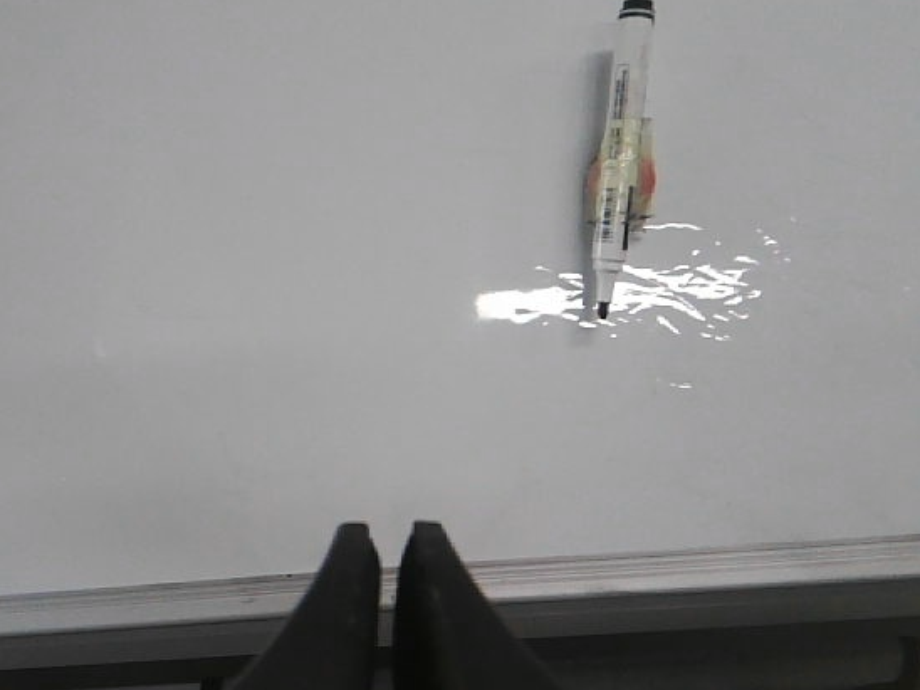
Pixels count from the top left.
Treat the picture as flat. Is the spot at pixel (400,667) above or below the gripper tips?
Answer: below
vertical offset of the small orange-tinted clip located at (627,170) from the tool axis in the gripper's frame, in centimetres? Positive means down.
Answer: -1.8
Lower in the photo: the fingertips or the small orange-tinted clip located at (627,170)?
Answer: the fingertips
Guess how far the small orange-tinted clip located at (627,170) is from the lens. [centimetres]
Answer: 35.5
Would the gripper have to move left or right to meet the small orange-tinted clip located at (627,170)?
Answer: right
